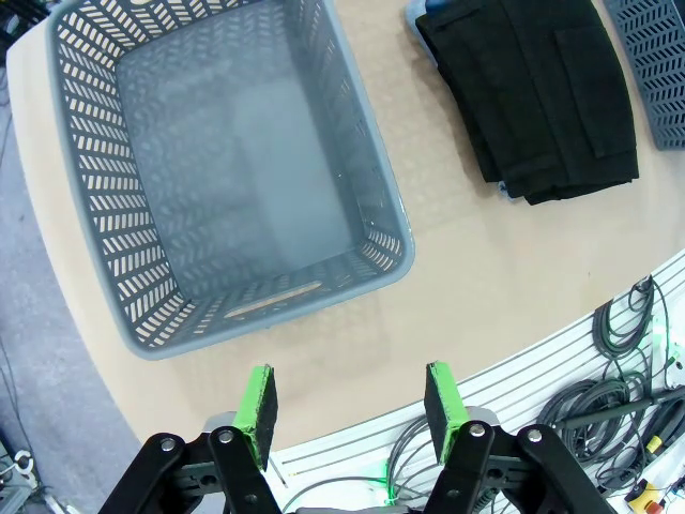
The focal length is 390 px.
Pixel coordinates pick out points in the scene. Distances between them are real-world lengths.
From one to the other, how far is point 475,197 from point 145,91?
14.38 inches

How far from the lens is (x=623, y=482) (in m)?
0.636

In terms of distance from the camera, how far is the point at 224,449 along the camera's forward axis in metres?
0.092

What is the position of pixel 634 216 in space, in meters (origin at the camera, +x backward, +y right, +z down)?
(-0.418, 0.399, -0.058)

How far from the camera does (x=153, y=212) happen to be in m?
0.358

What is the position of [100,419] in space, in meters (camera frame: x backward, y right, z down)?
(-1.252, -0.970, 0.644)

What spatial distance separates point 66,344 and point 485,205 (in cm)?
149.7

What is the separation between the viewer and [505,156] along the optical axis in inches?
13.02

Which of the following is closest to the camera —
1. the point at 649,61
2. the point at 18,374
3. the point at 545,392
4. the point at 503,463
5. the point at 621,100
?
the point at 503,463

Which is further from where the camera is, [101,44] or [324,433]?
[324,433]

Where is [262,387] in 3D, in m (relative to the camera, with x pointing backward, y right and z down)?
(-0.126, -0.027, 0.044)

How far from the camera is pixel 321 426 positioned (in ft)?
1.350

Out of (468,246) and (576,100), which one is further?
(468,246)

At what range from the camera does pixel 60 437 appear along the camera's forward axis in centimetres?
124.1

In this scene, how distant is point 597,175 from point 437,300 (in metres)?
0.211

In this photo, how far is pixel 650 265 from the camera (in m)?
0.432

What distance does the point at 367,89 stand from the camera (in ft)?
1.195

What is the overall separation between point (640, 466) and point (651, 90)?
0.846m

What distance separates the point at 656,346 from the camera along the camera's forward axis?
2.009 ft

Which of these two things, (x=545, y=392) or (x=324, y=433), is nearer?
(x=324, y=433)

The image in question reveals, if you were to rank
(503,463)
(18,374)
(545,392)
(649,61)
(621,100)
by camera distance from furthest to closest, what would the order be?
(18,374) > (545,392) > (649,61) > (621,100) > (503,463)

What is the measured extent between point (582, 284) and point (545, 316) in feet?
0.224

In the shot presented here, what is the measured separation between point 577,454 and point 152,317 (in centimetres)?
78.7
